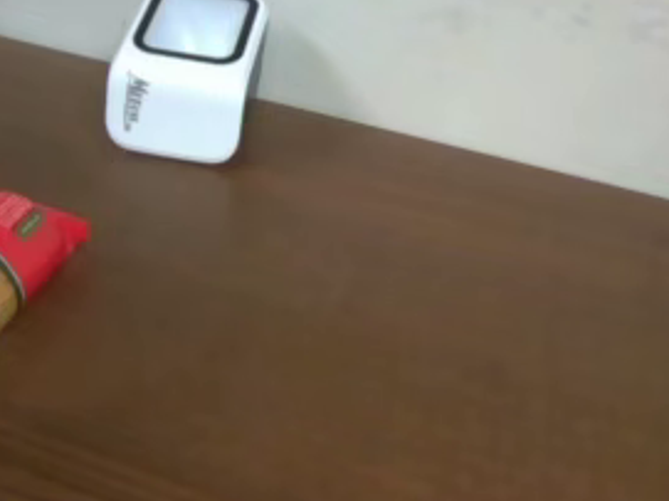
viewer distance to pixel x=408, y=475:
33.7 centimetres
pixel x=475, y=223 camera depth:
53.2 centimetres
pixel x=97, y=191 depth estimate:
49.5 centimetres
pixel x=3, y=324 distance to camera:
35.7 centimetres
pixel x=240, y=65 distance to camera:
52.8 centimetres
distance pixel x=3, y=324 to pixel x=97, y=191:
15.4 centimetres
